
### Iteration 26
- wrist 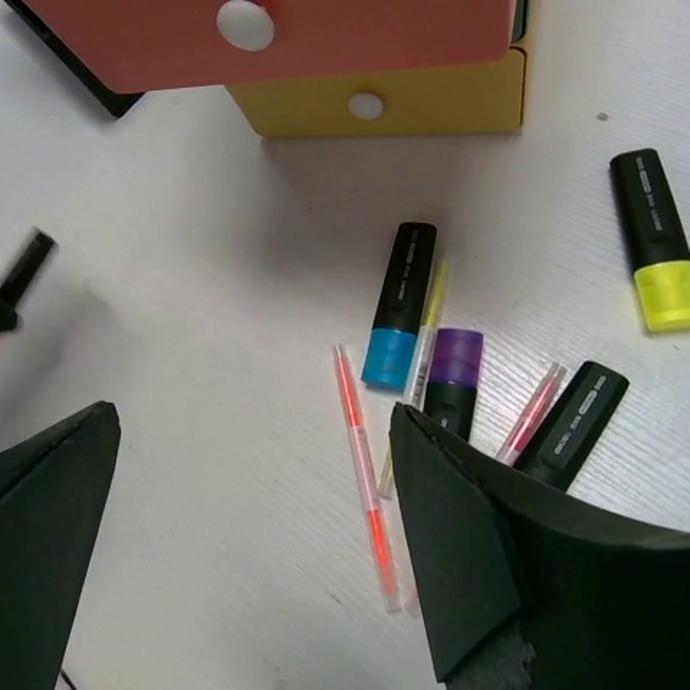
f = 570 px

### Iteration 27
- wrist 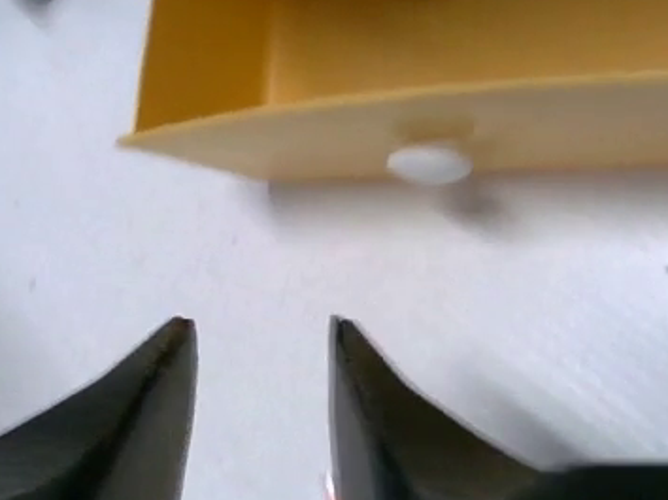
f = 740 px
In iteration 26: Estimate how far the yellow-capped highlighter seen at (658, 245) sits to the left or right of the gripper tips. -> The lateral shift required before the jaws line up with the yellow-capped highlighter seen at (658, 245) is 8.1 in right.
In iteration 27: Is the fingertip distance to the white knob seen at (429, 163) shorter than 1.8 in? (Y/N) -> N
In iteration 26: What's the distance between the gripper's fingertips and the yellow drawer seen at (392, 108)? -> From the fingertips, the distance to the yellow drawer seen at (392, 108) comes to 11.0 in.
